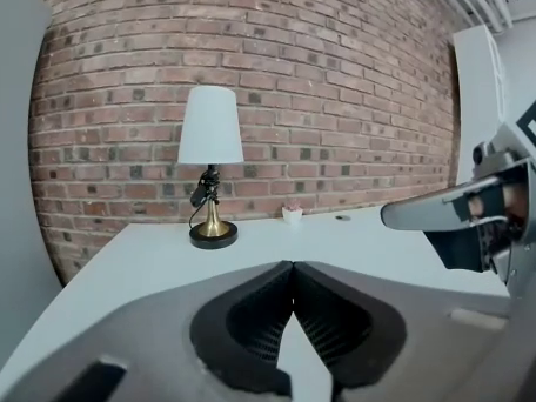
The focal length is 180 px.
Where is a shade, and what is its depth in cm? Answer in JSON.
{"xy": [212, 140], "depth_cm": 35.5}
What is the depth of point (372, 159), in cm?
74.1
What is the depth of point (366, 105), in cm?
68.9
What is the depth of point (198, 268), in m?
0.33
